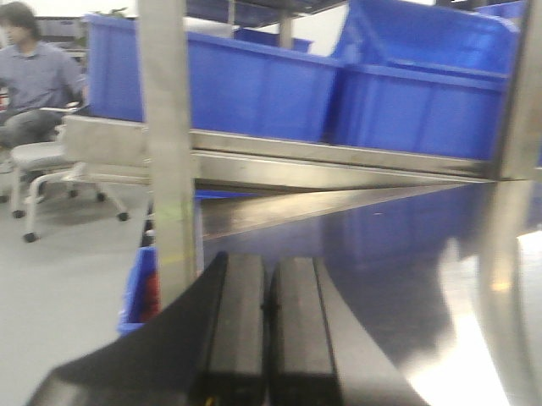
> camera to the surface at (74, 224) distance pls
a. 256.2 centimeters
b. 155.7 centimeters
a. 256.2 centimeters
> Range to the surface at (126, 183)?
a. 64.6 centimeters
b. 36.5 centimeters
a. 64.6 centimeters
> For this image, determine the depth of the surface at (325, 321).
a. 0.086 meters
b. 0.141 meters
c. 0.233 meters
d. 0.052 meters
a. 0.086 meters
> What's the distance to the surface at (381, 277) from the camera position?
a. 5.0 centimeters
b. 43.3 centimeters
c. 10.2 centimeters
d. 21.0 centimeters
b. 43.3 centimeters
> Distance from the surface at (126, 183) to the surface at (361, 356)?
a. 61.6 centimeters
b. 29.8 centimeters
a. 61.6 centimeters
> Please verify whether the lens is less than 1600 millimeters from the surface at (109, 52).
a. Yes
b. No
a. Yes
